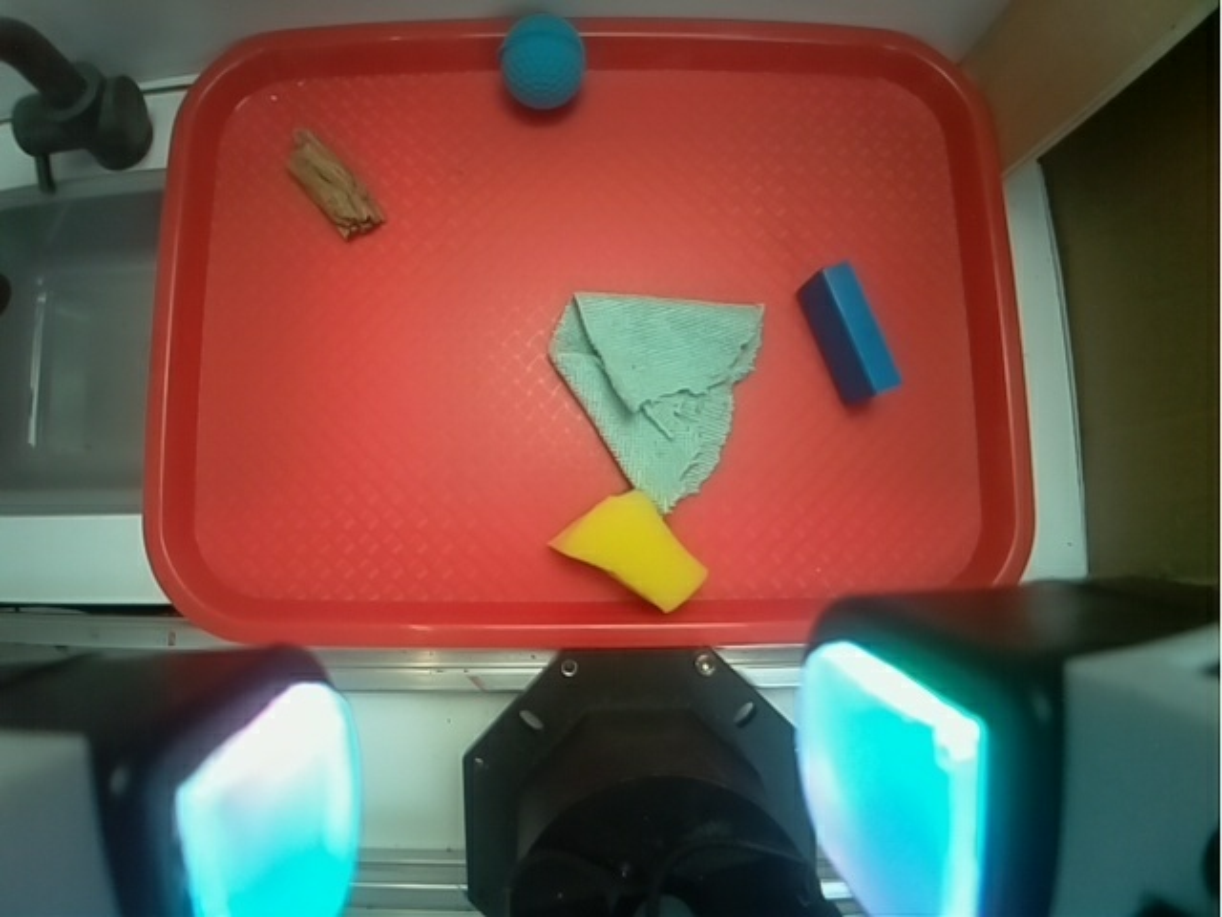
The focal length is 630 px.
the wood chip at [335, 184] width - 24 millimetres.
line length the tray at [382, 423] to the wood chip at [335, 184] - 116 millimetres.
the tray at [382, 423] depth (from camera) - 290 millimetres.
